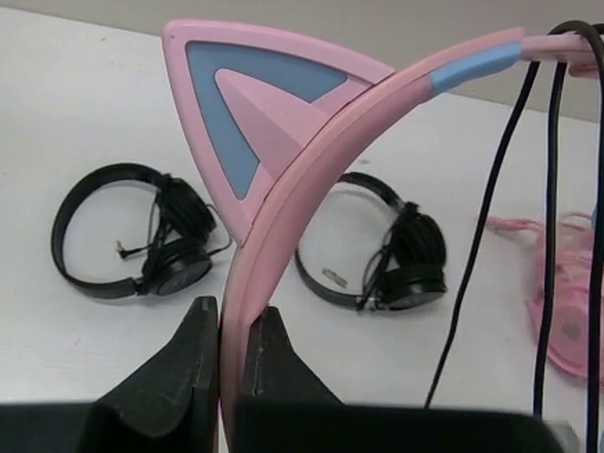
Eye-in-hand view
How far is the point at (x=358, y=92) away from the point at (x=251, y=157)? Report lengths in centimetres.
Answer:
3
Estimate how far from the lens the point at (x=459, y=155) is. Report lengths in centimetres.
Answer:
73
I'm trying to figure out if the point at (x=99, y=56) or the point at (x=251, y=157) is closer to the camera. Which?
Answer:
point at (x=251, y=157)
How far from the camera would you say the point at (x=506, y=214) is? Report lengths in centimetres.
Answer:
70
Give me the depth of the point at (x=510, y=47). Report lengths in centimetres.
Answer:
12
